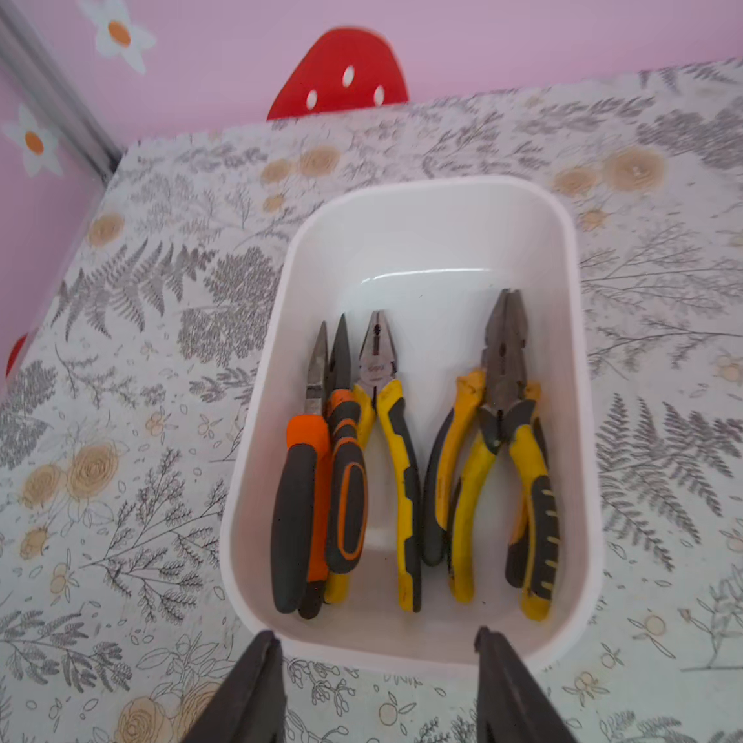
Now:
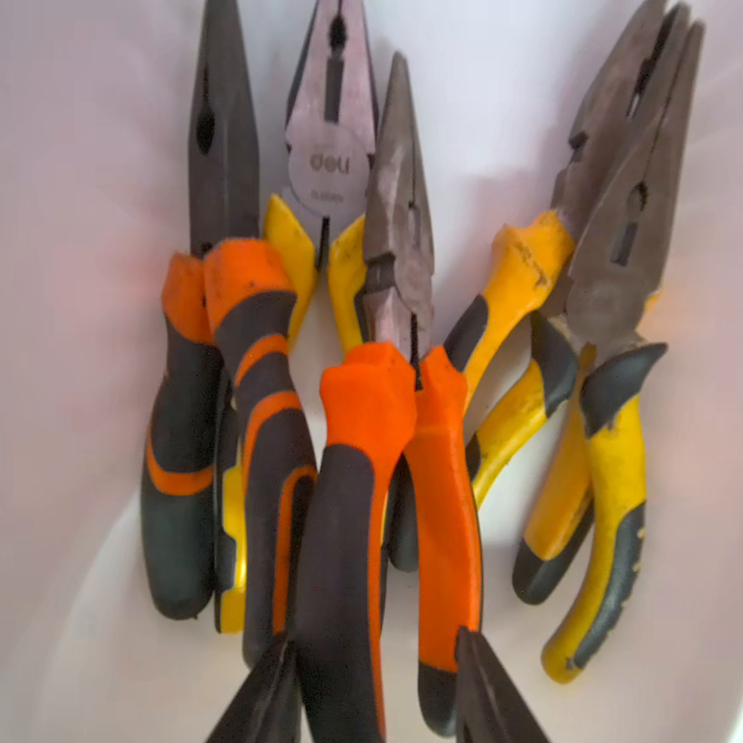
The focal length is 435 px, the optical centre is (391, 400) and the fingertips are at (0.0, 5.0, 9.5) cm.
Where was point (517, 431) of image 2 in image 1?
[474, 460]
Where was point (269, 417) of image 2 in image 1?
[343, 443]
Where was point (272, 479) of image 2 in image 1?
[342, 466]
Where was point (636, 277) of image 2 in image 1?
[510, 377]
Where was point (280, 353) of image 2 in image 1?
[351, 426]
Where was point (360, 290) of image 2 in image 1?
[390, 409]
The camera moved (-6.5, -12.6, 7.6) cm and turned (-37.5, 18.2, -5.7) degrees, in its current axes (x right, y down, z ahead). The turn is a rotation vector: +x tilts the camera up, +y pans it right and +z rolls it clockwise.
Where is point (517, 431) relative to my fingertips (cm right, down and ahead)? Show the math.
Same point in image 1: (474, 460)
Lens distortion: small
Corrected for the turn = (474, 460) rotated by (37.5, -18.2, 5.7) degrees = (340, 153)
Shift in y = 153 − 431 = -278 px
Pixels from centre = 153 − 400 = -247 px
Depth = (focal length × move down − pixels from centre × move ahead) ÷ shift = (435 × (-12.6) − (-247) × 7.6) ÷ (-278) = (-5481 − (-1877.2)) ÷ (-278) = -3603.8 ÷ (-278) = 13.0 cm
Right of the camera = (x − centre x) × depth ÷ focal length = (517 − 391) × 13.0 ÷ 435 = 3.8 cm
Down from the camera = (y − centre y) × depth ÷ focal length = (431 − 400) × 13.0 ÷ 435 = 0.9 cm
Offset = (right, down, depth) − fingertips = (3.8, 0.9, 13.0) − (0.0, 5.0, 9.5) = (3.8, -4.1, 3.5) cm
Between the fingers? no
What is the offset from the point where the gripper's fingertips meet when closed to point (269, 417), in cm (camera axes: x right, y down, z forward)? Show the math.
Same point in image 1: (343, 443)
Lens distortion: small
Corrected for the turn = (343, 443) rotated by (37.5, -18.2, 5.7) degrees = (175, 98)
Shift in y = 98 − 417 = -319 px
Pixels from centre = 98 − 400 = -302 px
Depth = (focal length × move down − pixels from centre × move ahead) ÷ shift = (435 × (-12.6) − (-302) × 7.6) ÷ (-319) = (-5481 − (-2295.2)) ÷ (-319) = -3185.8 ÷ (-319) = 10.0 cm
Right of the camera = (x − centre x) × depth ÷ focal length = (269 − 391) × 10.0 ÷ 435 = -2.8 cm
Down from the camera = (y − centre y) × depth ÷ focal length = (417 − 400) × 10.0 ÷ 435 = 0.4 cm
Offset = (right, down, depth) − fingertips = (-2.8, 0.4, 10.0) − (0.0, 5.0, 9.5) = (-2.8, -4.6, 0.5) cm
Between the fingers? no
